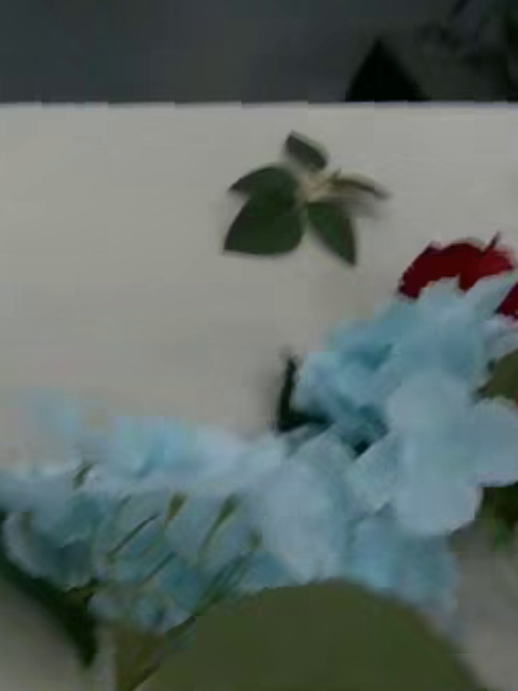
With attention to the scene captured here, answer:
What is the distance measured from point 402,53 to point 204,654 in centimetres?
230.3

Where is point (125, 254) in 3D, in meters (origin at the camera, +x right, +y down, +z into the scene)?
(-0.076, -0.051, 0.463)

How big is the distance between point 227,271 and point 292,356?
0.225ft

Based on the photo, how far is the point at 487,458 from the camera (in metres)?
0.323

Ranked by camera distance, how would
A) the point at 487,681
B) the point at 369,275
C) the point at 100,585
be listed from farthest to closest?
the point at 369,275, the point at 487,681, the point at 100,585

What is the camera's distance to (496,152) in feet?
2.500

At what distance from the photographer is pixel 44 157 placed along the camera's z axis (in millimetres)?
488

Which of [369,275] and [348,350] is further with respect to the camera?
[369,275]

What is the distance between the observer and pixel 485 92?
94.90 inches

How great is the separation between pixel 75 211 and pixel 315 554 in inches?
10.84

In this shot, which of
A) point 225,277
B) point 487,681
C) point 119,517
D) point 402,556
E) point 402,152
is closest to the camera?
point 119,517

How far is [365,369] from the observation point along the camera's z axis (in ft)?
1.290

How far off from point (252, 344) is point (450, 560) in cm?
17.0

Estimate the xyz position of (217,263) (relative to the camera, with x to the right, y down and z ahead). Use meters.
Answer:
(-0.025, -0.049, 0.493)

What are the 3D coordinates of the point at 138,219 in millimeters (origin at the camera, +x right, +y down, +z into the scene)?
(-72, -75, 487)

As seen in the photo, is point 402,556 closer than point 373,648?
No

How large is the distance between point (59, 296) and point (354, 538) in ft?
0.637

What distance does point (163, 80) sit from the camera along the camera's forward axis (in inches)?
84.13

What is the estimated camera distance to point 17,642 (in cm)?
30.0

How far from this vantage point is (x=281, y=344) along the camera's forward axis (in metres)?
0.471

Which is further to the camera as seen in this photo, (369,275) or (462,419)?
(369,275)

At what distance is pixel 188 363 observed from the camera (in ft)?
1.414

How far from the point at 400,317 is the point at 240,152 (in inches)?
9.51
